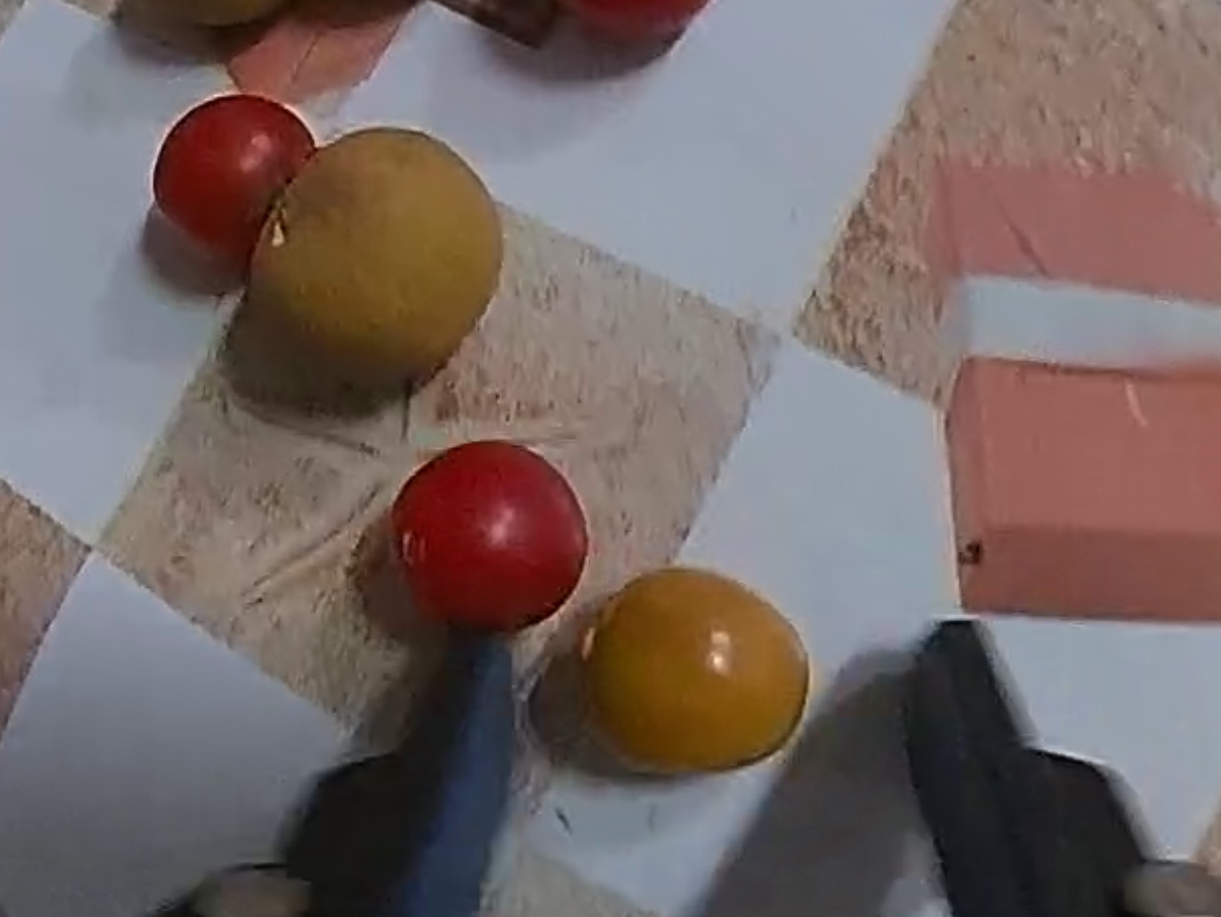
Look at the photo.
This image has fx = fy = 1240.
> Check whether the width of the red tomato located at (490, 531) is under 1 cm. Format: JSON
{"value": false}
> Check whether the width of the yellow tomato located at (696, 666) is under 1 cm. Format: JSON
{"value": false}
> I want to know how far the red tomato located at (490, 531) is from the camera. Give it in centimetres. Roughly is fine. Format: JSON
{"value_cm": 12}
> Along the viewing direction, how far away is the yellow tomato located at (696, 666) (centimetres)? Roughly is fine. Format: JSON
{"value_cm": 11}
